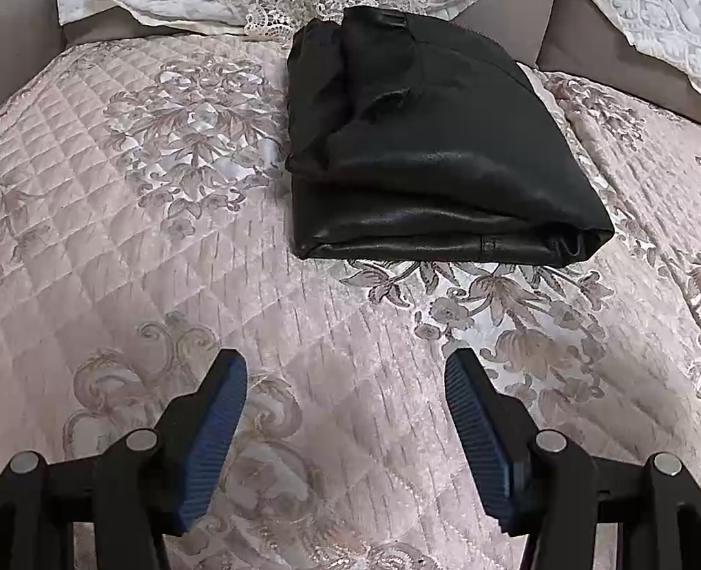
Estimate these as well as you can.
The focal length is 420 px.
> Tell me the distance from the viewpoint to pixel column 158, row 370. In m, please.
0.182 meters or so.
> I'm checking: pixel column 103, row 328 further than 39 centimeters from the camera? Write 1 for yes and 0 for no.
0
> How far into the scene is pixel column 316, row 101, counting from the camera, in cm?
I'd say 25.7 centimeters.
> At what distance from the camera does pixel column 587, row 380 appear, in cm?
Roughly 20.3 centimeters from the viewpoint.
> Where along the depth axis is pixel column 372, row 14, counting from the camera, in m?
Maybe 0.289 meters.
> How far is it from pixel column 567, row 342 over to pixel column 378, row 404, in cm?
Roughly 11.7 centimeters in a straight line.
